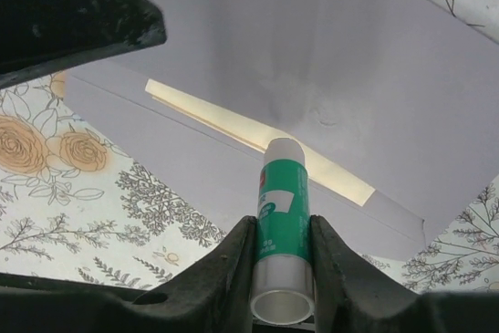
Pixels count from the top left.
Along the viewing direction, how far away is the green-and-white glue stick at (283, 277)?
114 millimetres
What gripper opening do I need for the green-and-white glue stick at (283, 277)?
17 millimetres
